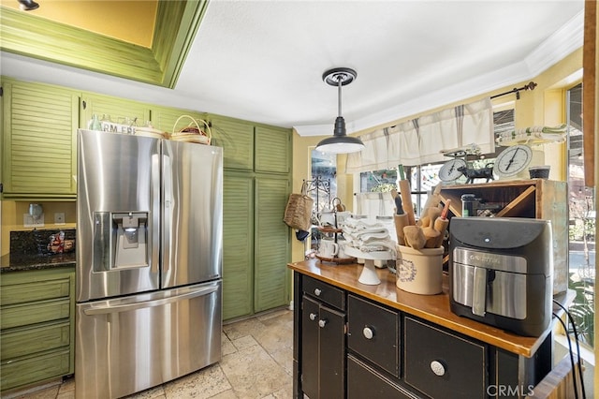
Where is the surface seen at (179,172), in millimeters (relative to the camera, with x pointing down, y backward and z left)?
(-212, -1984, 954)

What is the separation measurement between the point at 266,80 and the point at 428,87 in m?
1.38

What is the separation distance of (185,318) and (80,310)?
684 mm

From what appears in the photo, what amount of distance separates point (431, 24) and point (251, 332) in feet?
9.89

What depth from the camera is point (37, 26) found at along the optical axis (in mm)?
1694

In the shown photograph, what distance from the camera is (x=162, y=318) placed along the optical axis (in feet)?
6.26

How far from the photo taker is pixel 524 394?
0.76 meters

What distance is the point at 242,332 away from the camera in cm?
272

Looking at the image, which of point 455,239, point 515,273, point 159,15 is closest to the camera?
point 515,273

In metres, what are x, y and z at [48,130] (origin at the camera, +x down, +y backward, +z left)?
(-0.57, -2.06, 2.07)

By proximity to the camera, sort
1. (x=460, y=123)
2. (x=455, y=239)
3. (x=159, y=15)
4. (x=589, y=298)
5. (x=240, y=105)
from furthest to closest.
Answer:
(x=240, y=105), (x=460, y=123), (x=159, y=15), (x=589, y=298), (x=455, y=239)

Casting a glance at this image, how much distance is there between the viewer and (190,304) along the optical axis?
203cm

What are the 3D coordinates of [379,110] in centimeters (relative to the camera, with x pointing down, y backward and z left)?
(-95, -270, -86)

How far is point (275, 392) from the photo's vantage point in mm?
1849

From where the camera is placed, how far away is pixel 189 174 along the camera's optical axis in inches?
80.0

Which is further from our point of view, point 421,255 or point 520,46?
point 520,46

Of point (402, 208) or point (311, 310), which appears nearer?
point (402, 208)

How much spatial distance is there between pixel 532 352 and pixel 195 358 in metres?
2.20

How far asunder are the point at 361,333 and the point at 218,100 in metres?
2.32

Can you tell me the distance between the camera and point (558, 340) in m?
1.56

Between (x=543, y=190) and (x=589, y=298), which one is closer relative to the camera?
(x=543, y=190)

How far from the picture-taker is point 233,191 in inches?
113

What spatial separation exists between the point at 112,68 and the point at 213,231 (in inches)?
58.0
